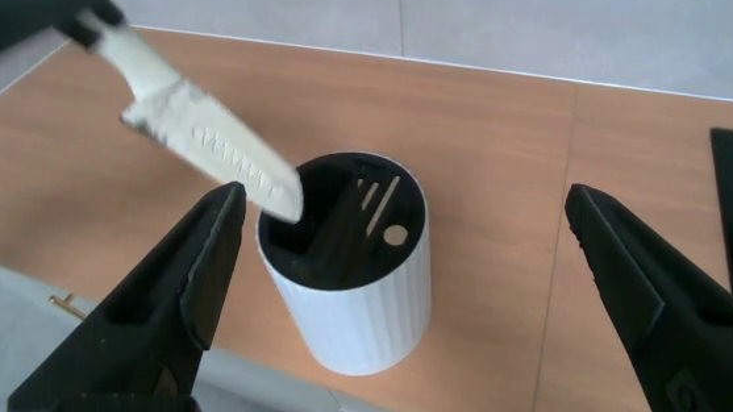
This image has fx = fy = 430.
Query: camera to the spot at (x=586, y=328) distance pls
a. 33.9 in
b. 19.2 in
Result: b
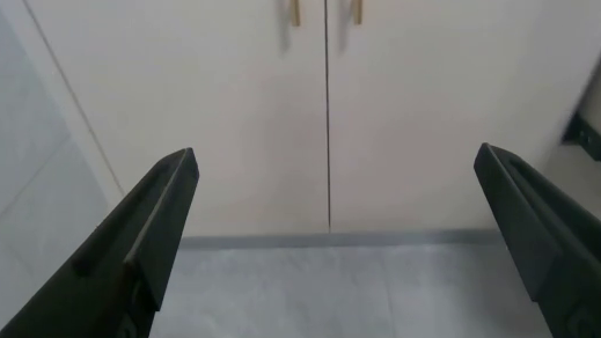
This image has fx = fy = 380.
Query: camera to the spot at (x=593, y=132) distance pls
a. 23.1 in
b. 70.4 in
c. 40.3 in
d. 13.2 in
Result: a
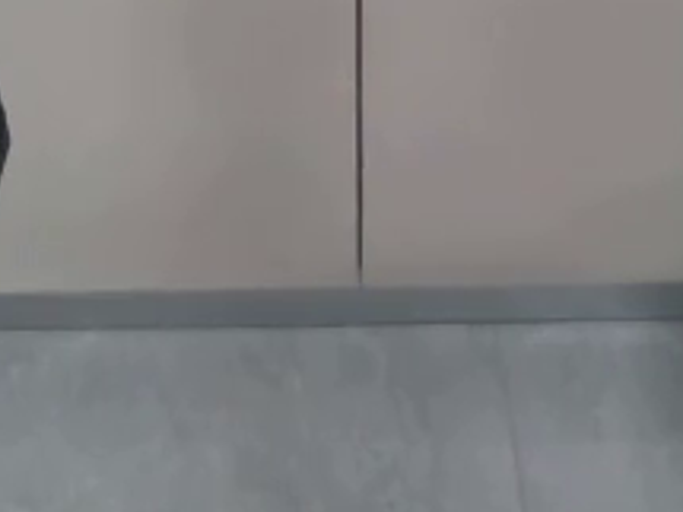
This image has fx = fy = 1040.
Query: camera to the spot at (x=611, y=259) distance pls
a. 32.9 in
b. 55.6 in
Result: a
